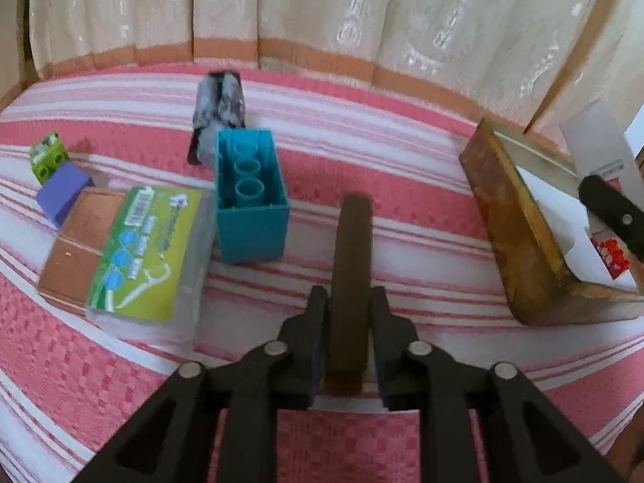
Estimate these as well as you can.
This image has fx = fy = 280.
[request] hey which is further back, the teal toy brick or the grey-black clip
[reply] The grey-black clip
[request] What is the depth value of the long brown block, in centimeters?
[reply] 12.1 centimeters
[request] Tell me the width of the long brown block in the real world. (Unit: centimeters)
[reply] 1.6 centimeters
